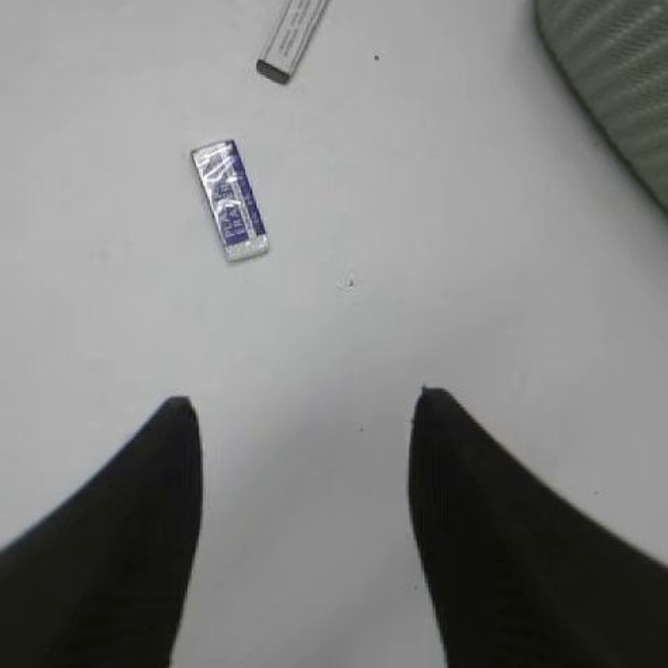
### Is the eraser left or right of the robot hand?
left

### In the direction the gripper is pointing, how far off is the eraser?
7.3 inches

